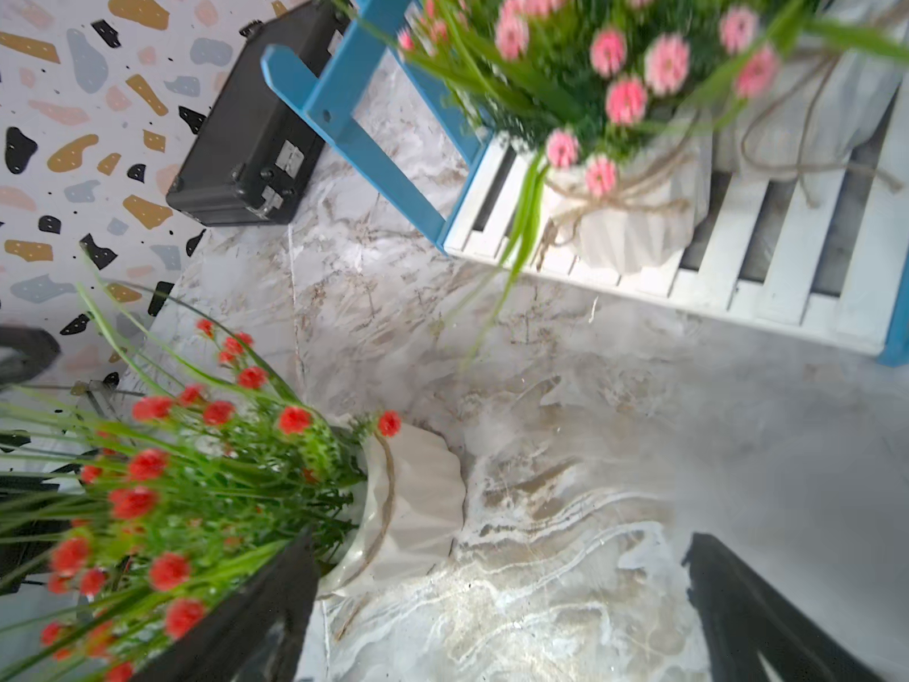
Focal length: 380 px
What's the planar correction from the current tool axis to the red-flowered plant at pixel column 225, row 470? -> left: 11.0 cm and down: 2.2 cm
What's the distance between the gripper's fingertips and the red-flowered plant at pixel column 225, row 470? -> 12.3 cm
